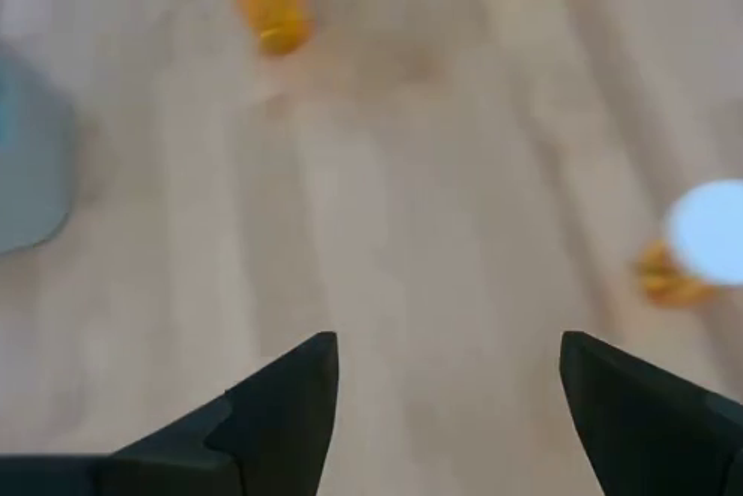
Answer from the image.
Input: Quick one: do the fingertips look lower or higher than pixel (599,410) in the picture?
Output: In the picture, the fingertips appear higher than pixel (599,410).
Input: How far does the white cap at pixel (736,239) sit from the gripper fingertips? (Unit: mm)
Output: Something like 148 millimetres.
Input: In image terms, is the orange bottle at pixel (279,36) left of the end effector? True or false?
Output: true
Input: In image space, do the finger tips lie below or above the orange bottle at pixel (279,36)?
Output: The finger tips appear below the orange bottle at pixel (279,36) in the image.
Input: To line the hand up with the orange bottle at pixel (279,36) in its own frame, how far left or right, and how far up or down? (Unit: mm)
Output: Move 98 millimetres left and 93 millimetres up.
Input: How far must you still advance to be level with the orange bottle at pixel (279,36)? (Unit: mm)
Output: About 261 millimetres along the axis.
